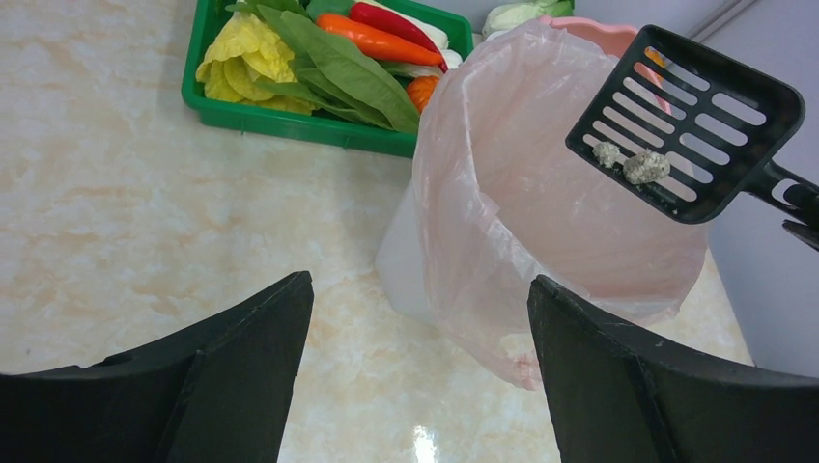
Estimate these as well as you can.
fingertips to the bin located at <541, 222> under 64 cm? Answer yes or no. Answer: yes
